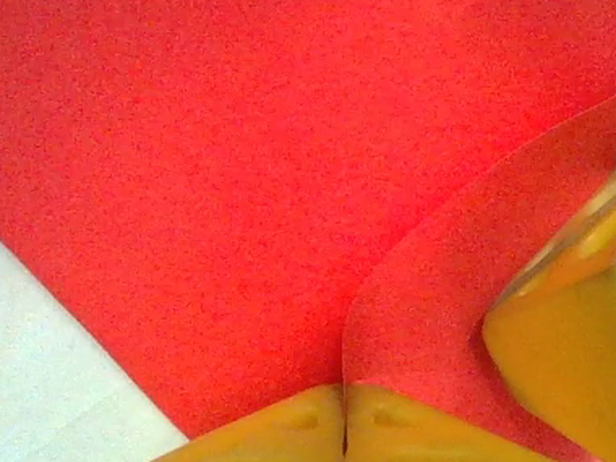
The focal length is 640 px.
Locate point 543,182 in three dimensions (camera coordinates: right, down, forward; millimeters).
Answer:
(38, -8, 101)

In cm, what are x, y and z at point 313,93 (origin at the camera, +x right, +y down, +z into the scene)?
(0.1, -2.1, 9.4)

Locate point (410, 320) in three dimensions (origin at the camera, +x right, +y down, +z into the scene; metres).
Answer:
(0.016, 0.013, 0.098)

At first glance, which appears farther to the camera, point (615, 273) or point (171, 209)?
point (171, 209)

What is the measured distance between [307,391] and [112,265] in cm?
3.2

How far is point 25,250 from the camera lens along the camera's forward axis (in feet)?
0.29

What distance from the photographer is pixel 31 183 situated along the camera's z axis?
0.288 ft

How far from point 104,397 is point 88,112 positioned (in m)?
0.04

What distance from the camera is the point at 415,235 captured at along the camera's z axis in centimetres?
9.8

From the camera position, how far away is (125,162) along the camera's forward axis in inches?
3.53

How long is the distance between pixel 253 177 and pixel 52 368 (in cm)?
3.8

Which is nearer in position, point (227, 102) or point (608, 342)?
point (608, 342)

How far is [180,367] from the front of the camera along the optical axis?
0.09m

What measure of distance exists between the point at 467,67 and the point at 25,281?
0.07 metres

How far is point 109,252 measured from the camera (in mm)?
90

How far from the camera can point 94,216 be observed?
0.09 m

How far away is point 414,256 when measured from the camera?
0.321ft

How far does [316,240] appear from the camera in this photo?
0.314ft

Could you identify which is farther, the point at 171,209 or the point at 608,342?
the point at 171,209

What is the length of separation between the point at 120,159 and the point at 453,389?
0.199ft

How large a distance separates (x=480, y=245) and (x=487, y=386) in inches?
0.88
